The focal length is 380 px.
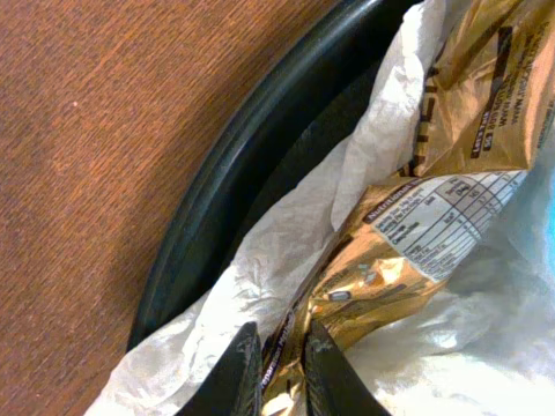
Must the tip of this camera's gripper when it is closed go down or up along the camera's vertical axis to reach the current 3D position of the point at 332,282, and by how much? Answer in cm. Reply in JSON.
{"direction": "up", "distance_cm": 1.7}

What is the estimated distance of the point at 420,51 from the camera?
9.1 cm

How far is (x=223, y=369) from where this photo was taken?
0.069m

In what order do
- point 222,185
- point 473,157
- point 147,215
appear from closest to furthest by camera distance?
point 473,157 → point 222,185 → point 147,215

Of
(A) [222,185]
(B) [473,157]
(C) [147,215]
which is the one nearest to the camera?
(B) [473,157]

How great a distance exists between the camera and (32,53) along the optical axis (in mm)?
138

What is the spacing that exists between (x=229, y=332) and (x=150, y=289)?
0.102 feet

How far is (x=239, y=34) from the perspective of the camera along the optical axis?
12.9 cm

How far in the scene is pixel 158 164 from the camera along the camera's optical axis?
0.438 feet

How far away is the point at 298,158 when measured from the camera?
0.402 feet

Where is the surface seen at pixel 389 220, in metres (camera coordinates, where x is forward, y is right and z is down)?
(0.082, 0.025, 0.003)

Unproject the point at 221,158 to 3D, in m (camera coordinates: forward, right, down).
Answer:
(0.106, -0.016, -0.014)

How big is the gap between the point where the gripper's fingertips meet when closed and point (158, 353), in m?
0.034

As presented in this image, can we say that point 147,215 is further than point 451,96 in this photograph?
Yes

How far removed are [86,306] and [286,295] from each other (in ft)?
0.276

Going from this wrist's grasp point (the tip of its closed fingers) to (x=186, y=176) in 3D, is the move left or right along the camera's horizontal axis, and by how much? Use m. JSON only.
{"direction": "left", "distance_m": 0.033}

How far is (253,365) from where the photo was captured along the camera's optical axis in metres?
0.075

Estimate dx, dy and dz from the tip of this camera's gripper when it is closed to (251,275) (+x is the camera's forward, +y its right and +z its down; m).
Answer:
(0.005, -0.008, -0.016)

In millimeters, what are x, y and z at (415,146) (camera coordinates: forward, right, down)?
(93, 35, -16)

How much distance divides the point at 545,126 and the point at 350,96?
55mm

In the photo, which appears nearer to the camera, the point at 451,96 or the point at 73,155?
the point at 451,96

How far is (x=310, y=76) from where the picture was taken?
4.22 inches

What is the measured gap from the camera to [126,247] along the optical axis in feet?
0.446

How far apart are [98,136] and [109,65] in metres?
0.026

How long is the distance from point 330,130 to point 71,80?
9.5cm

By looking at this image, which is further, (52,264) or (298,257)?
(52,264)

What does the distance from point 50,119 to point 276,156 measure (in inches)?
3.38
